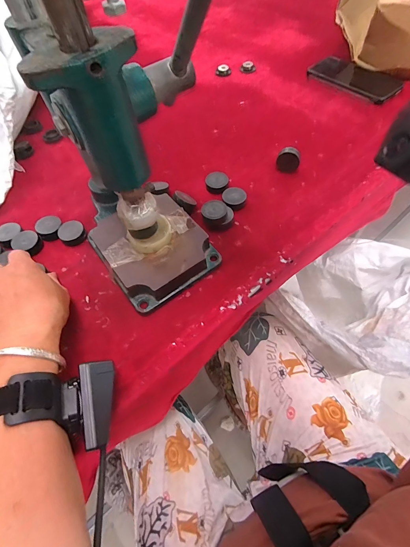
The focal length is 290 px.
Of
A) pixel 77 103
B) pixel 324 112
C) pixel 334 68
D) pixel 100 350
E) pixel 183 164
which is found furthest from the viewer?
pixel 334 68

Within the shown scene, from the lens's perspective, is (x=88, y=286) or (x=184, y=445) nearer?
(x=88, y=286)

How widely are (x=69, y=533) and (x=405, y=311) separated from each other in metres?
0.499

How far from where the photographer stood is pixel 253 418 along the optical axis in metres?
0.416

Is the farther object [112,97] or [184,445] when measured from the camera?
[184,445]

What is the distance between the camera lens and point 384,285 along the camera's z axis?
609 millimetres

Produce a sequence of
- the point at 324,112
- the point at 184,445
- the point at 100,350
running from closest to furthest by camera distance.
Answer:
the point at 100,350 → the point at 184,445 → the point at 324,112

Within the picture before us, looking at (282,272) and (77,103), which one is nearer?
(77,103)

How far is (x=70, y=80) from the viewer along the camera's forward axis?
175mm

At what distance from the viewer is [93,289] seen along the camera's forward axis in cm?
33.8

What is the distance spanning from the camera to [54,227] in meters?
0.375

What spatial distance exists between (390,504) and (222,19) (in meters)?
1.037

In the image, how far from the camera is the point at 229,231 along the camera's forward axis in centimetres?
37.8

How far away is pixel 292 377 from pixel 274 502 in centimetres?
14.9

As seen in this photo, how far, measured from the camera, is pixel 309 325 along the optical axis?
0.396 meters

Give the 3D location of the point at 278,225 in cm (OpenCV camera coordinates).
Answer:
(9.7, -6.3, 37.6)

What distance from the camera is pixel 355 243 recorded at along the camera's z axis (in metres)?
0.569

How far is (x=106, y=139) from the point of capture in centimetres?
21.5

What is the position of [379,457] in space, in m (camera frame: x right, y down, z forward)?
(0.211, 0.223, 0.348)

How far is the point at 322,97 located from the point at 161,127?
0.307 metres

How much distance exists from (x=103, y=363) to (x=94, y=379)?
16mm

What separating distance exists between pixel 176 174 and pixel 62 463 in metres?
0.376

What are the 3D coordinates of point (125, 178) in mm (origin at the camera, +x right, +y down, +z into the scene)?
(-69, -82, 248)
